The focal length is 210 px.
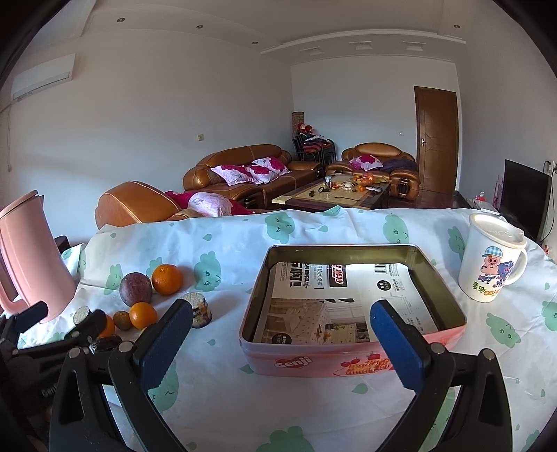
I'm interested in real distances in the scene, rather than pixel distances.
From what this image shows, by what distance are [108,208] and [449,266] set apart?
1.72 metres

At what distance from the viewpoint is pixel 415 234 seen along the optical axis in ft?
0.94

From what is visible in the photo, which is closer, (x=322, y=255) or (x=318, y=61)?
(x=322, y=255)

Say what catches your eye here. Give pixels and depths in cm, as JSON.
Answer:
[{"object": "pink Genji tin", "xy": [348, 363], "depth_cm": 14.2}]

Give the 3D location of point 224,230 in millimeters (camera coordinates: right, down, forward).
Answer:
(-85, -14, 316)

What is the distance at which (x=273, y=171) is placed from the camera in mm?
2887

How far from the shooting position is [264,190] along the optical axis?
235.9 centimetres

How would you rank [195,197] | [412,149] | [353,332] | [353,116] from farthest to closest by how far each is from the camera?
[353,116] > [412,149] > [195,197] > [353,332]

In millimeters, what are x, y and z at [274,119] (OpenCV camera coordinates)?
(-130, -2337, 3702)

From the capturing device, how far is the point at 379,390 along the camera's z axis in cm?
13.3

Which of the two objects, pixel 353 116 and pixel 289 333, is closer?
pixel 289 333

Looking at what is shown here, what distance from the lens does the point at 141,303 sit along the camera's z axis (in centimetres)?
21.1

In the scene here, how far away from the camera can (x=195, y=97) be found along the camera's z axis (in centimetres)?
227.2

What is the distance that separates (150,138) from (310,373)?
105.98 inches

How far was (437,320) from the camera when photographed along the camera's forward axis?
0.581 ft

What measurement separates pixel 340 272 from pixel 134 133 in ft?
8.46

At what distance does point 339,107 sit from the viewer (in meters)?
3.67

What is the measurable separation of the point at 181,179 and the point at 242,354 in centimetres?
273.1
